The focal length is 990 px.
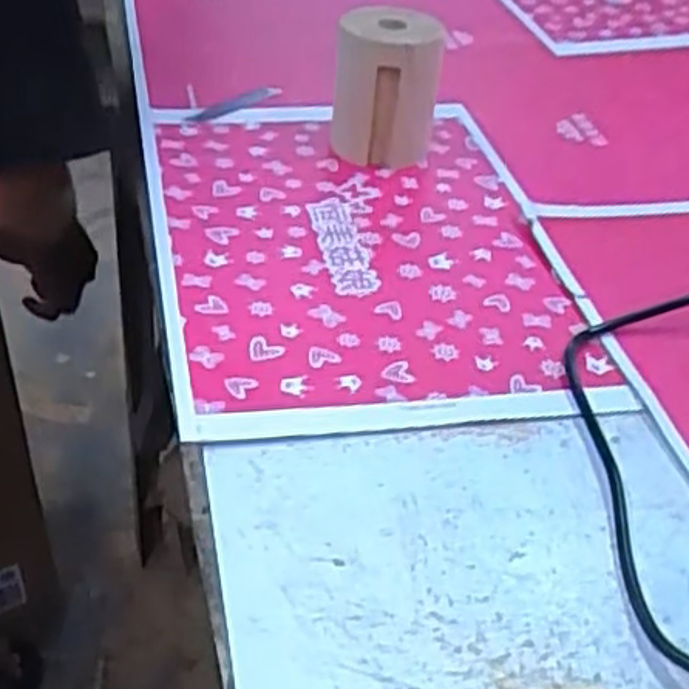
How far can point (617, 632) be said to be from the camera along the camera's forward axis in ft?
1.461

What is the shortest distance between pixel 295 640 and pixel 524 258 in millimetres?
372

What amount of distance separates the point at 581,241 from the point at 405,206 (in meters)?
0.137

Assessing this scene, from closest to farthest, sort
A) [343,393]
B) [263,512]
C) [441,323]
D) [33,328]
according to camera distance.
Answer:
[263,512], [343,393], [441,323], [33,328]

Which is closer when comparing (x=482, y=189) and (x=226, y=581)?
(x=226, y=581)

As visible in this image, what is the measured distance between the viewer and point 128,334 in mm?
1031

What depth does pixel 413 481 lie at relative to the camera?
51.5cm

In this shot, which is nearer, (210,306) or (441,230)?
(210,306)

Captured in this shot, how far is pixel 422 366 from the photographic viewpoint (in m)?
0.594

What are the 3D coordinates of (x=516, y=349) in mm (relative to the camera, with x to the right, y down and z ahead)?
(107, 4, 616)

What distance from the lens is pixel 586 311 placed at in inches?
26.27

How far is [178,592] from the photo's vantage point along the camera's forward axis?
125.6 centimetres

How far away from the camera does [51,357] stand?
5.539 feet

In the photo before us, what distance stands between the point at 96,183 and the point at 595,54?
1277mm

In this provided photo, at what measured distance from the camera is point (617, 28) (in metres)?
1.128

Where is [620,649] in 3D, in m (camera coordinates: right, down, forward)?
(0.125, 0.138, 0.438)

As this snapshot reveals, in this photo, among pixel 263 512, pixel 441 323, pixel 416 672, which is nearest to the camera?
pixel 416 672

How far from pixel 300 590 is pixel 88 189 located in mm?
1786

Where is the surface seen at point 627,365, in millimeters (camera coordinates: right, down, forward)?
(176, 13, 615)

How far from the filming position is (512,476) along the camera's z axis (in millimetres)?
524

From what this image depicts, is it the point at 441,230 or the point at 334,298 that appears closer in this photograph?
the point at 334,298

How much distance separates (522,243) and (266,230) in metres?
0.187

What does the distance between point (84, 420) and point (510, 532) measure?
49.97 inches
